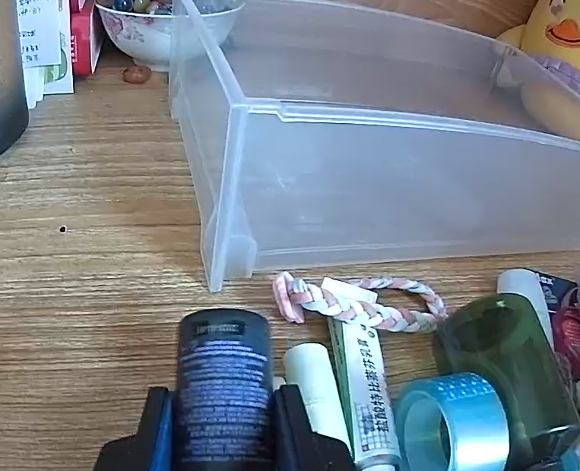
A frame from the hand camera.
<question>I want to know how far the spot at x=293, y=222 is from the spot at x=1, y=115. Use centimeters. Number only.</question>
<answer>16.1</answer>
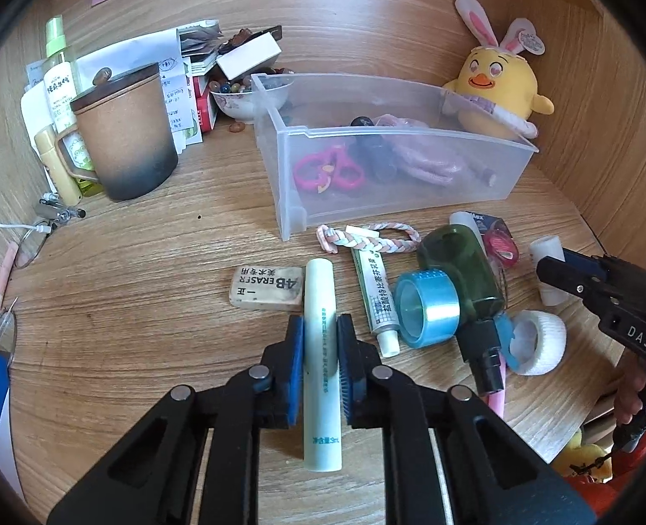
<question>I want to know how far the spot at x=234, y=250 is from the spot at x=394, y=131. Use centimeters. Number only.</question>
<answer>12.4</answer>
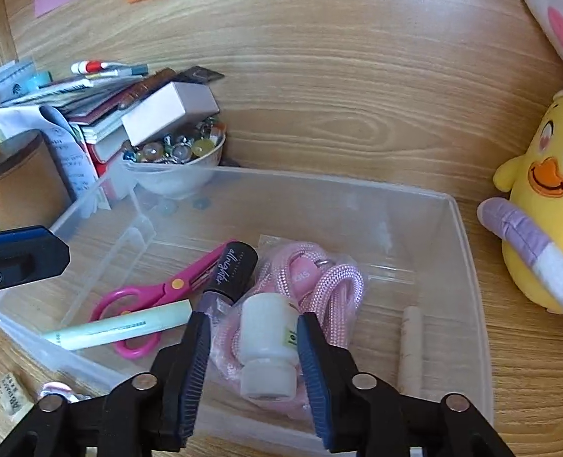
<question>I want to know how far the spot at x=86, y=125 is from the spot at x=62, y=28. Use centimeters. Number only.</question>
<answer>20.4</answer>
